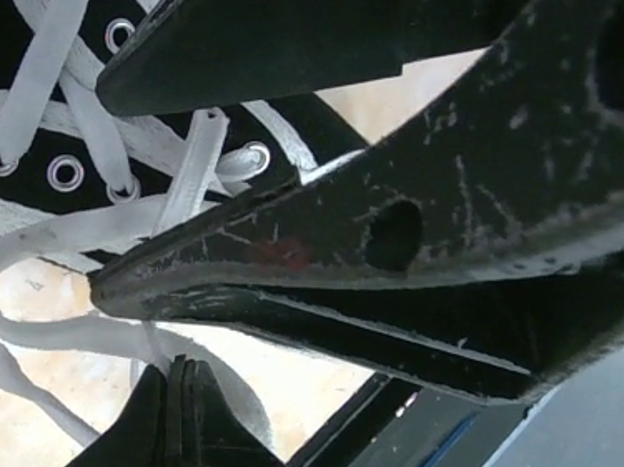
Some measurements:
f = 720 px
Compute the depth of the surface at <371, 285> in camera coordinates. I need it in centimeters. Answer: 8.7
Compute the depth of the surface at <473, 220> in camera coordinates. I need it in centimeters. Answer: 6.9
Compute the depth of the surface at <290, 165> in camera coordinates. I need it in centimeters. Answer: 18.8
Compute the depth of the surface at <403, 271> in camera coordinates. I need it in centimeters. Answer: 8.1
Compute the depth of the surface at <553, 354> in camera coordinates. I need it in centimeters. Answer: 10.4
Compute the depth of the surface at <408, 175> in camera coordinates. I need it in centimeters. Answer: 7.8
